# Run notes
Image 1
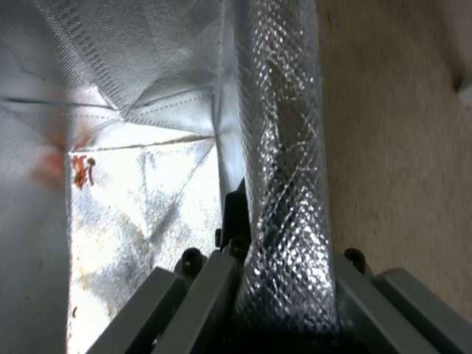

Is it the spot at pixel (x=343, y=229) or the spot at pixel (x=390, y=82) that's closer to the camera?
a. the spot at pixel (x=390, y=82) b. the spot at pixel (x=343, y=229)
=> b. the spot at pixel (x=343, y=229)
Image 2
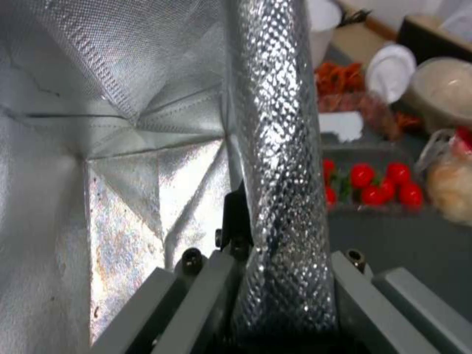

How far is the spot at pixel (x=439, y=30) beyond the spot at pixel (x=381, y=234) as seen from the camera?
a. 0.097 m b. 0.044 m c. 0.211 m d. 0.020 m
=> c. 0.211 m
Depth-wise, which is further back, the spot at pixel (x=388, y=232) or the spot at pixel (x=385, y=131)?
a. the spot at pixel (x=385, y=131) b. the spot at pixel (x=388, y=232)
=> a. the spot at pixel (x=385, y=131)
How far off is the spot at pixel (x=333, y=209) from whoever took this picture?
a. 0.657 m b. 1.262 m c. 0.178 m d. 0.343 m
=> d. 0.343 m
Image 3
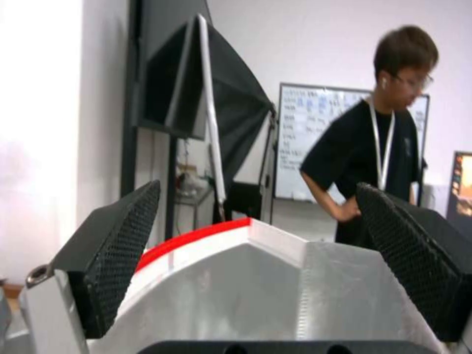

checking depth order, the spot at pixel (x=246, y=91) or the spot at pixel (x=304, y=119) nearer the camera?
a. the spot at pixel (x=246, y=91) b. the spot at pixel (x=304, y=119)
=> a. the spot at pixel (x=246, y=91)
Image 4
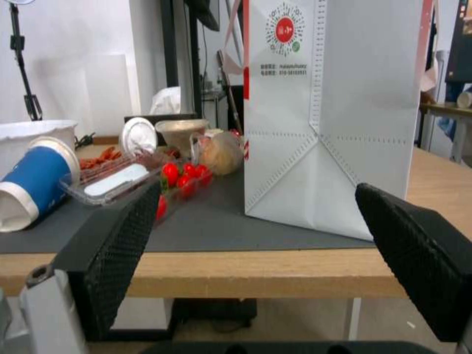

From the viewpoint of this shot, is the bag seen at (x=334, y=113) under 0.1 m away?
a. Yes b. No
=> b. No
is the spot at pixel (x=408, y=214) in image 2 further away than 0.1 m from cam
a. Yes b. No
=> a. Yes
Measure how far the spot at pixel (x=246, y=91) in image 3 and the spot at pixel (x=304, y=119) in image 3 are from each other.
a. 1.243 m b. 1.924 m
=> a. 1.243 m
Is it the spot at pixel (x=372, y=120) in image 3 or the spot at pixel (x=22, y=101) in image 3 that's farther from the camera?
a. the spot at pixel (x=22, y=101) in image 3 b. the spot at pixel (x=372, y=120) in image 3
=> b. the spot at pixel (x=372, y=120) in image 3
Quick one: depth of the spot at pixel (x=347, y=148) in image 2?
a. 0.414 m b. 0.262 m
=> a. 0.414 m
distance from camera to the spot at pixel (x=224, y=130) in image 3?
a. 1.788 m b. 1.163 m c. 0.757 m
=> b. 1.163 m
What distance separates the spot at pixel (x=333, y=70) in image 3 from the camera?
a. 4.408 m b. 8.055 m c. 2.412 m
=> c. 2.412 m
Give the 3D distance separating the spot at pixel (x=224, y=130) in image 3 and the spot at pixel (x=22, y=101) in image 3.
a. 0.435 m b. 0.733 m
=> b. 0.733 m
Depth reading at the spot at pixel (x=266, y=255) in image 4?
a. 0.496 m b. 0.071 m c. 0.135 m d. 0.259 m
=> d. 0.259 m
